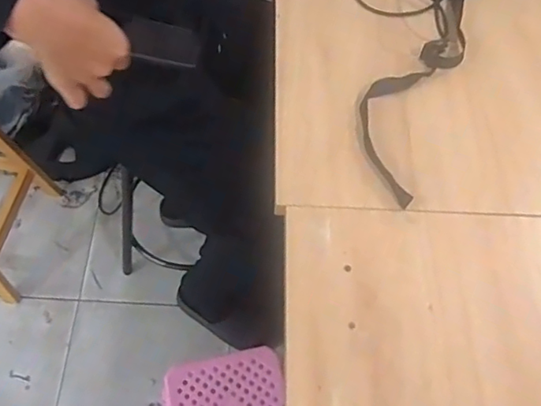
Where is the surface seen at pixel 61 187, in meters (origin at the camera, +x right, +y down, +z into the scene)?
(-0.607, -0.045, 1.557)

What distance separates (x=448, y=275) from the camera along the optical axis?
2.196 feet

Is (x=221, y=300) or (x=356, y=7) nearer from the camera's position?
(x=356, y=7)

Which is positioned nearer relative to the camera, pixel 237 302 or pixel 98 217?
pixel 237 302

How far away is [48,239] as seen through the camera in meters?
1.477

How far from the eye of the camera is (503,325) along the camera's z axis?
25.38 inches

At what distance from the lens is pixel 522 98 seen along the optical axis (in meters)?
0.812

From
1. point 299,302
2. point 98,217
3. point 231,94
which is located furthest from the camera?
point 98,217

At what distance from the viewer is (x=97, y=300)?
54.81 inches

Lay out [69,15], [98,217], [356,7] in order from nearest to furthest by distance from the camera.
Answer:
[69,15], [356,7], [98,217]

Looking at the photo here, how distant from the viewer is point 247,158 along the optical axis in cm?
139.4

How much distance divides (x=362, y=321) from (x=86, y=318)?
0.935 m

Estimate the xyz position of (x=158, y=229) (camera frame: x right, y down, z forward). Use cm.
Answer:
(-30.6, 7.0, 150.4)

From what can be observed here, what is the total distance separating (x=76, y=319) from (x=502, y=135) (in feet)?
3.470

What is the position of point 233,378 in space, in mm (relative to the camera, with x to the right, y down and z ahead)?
(-74, 337, 1106)

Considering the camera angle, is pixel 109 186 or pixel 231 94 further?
pixel 109 186

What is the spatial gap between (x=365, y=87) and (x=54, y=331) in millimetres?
987

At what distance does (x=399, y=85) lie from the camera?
79.7 centimetres

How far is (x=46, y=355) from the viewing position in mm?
1318

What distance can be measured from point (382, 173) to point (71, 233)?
1032 mm

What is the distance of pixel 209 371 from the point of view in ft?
3.633

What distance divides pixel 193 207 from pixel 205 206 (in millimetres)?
30

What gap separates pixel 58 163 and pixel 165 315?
0.588 m
